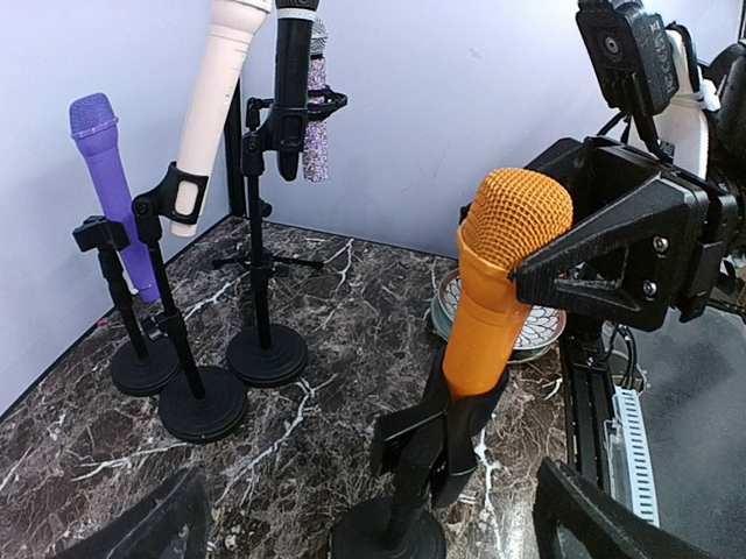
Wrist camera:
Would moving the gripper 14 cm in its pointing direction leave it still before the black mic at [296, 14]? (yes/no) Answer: yes
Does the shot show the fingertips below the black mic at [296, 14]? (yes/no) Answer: yes
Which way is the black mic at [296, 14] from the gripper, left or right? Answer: left
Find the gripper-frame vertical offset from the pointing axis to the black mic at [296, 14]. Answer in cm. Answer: up: 18.5 cm
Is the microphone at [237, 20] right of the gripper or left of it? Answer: left
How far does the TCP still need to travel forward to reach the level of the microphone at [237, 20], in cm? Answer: 23.1 cm
